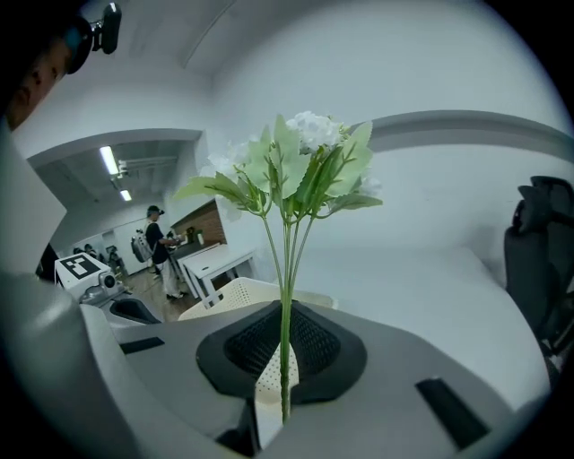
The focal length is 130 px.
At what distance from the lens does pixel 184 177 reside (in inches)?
89.42

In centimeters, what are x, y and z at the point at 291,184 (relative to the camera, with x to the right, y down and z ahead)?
(0.4, -3.7, 9.9)

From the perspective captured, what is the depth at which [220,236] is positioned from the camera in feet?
7.239

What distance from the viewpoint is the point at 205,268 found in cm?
101.4

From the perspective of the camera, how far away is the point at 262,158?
0.097 metres

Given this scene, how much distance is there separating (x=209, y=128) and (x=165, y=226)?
16.427 ft

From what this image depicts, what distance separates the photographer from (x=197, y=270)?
1.001 metres

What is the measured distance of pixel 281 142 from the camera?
0.091 m

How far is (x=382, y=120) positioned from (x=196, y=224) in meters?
3.379

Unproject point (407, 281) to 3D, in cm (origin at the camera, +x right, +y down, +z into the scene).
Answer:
(46.5, 19.1, 40.1)

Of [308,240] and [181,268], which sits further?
[181,268]

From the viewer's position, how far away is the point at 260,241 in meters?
1.554

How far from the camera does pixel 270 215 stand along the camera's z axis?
4.401 ft

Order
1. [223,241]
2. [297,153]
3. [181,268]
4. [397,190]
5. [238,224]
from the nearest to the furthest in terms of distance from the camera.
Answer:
[297,153]
[397,190]
[238,224]
[181,268]
[223,241]

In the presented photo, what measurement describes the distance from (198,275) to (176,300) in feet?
5.490

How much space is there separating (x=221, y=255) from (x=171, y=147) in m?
2.875

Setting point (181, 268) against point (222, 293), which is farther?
point (181, 268)

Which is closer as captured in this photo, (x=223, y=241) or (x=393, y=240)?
(x=393, y=240)

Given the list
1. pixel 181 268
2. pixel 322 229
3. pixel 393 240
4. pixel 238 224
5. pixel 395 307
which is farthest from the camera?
pixel 181 268

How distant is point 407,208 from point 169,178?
475.2 cm

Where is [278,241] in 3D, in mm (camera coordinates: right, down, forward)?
(-81, 94, 1372)

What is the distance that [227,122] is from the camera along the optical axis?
1127mm

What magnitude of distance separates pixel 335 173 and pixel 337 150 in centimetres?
2.0
